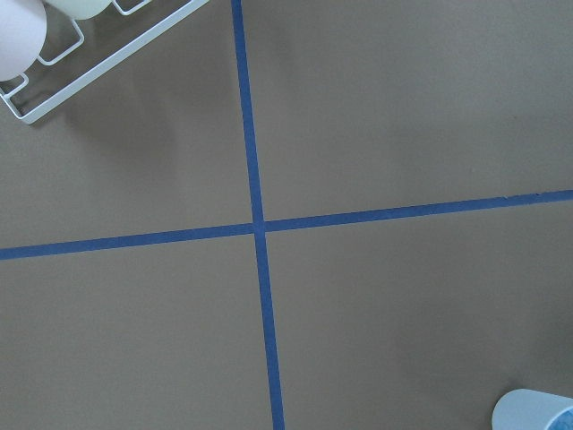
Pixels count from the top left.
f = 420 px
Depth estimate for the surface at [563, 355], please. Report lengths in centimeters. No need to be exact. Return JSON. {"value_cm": 38}
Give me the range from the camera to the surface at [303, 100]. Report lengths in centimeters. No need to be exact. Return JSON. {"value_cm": 40}
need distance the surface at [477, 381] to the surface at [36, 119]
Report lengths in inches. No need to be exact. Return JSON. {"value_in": 19}
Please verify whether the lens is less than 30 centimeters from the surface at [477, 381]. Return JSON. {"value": false}
